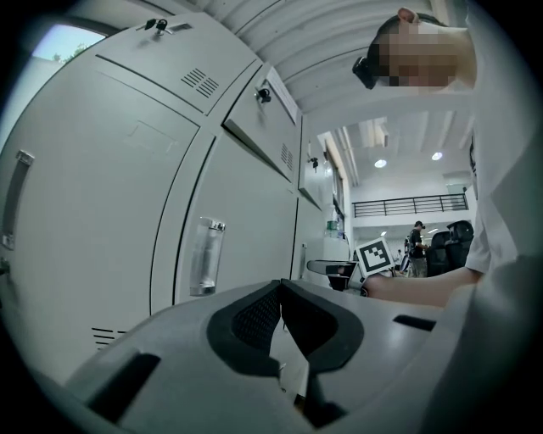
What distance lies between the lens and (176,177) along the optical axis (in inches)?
5.81

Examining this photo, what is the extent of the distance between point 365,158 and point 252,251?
6124 mm

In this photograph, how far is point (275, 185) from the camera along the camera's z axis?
0.314 meters

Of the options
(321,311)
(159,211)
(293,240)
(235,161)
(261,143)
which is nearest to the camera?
(321,311)

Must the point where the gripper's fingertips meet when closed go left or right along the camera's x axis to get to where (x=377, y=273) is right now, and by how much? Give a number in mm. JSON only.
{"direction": "right", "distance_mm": 209}

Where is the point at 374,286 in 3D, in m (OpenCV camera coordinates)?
(0.212, 0.148, 0.210)

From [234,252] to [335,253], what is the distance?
0.568 meters

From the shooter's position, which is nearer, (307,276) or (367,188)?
(307,276)

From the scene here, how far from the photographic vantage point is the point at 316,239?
0.528 metres

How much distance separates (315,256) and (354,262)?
0.264 meters

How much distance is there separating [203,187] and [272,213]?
6.52 inches

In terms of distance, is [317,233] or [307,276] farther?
[317,233]

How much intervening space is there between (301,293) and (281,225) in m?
0.247

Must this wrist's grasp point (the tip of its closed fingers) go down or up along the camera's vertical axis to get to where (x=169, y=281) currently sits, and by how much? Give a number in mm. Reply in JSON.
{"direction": "down", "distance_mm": 32}

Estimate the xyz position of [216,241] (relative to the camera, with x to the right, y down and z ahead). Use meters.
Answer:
(-0.086, 0.036, 0.182)

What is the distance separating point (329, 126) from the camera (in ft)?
4.289

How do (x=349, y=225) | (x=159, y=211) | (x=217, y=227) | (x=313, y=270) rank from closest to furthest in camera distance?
1. (x=159, y=211)
2. (x=217, y=227)
3. (x=313, y=270)
4. (x=349, y=225)

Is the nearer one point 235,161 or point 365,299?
point 365,299

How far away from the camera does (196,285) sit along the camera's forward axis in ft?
0.494

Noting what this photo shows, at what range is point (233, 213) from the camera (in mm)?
210

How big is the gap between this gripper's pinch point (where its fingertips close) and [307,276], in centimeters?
36.7

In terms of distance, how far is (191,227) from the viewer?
155mm

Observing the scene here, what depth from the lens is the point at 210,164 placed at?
180 mm

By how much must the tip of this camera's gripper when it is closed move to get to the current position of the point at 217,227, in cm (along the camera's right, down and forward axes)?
(-9.4, -3.8, 7.5)

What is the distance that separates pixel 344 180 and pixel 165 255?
6587 millimetres

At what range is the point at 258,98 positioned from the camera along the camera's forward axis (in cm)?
25.4

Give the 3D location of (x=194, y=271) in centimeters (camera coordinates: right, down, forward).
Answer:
(-10.9, 7.5, 15.2)
